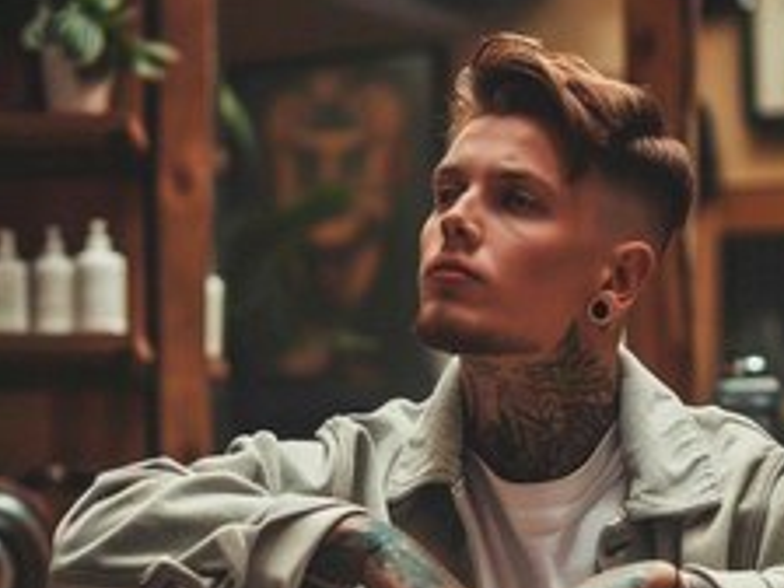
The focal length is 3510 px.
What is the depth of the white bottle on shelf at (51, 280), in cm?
607.0
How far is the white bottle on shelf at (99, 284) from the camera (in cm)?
606.6
